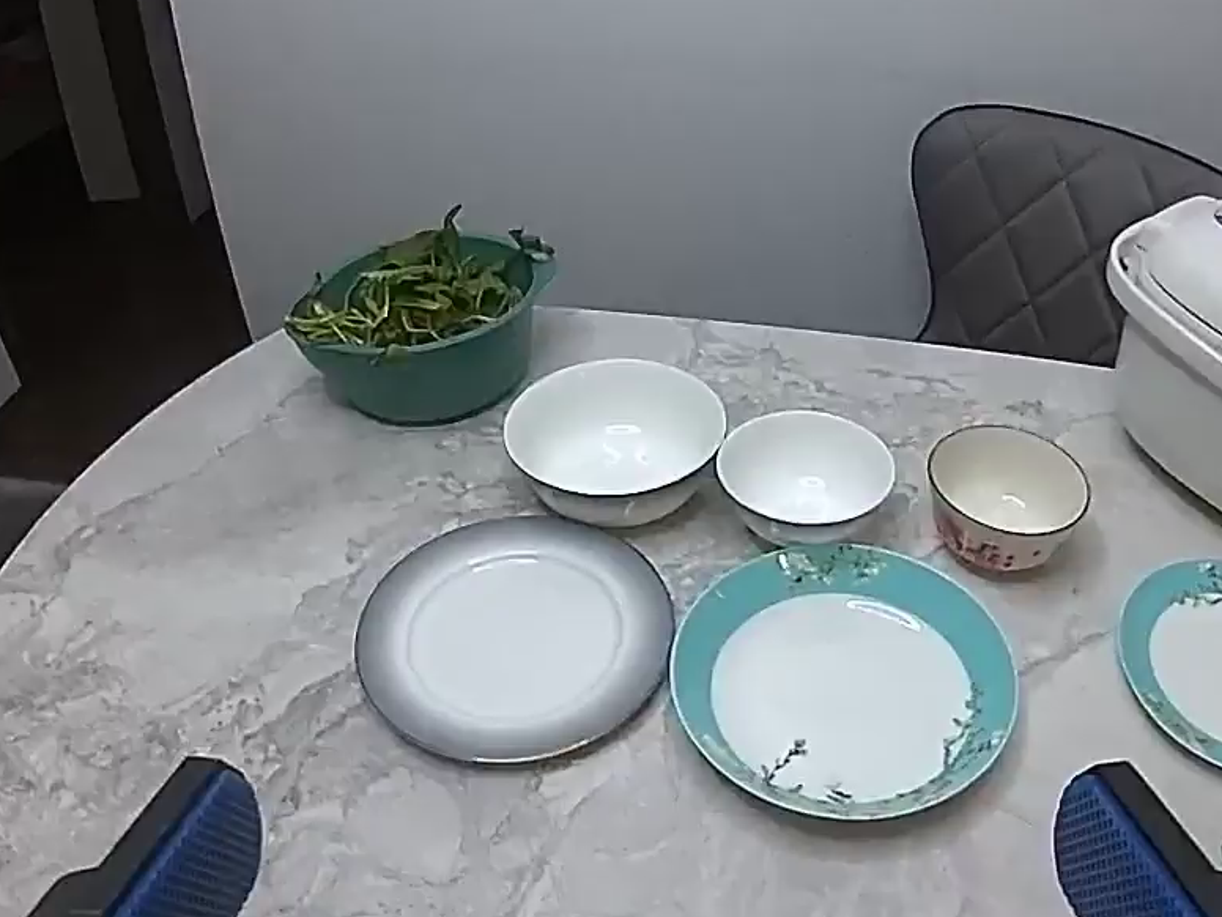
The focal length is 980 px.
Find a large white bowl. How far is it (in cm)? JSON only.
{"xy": [616, 443], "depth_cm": 81.4}
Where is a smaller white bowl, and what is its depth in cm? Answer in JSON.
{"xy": [808, 475], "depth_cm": 75.4}
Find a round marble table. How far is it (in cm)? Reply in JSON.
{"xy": [183, 684], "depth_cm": 60.2}
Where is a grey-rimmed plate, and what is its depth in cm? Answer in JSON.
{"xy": [514, 640], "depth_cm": 64.4}
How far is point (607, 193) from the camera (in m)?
1.260
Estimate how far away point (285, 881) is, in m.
0.495
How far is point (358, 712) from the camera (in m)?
0.591
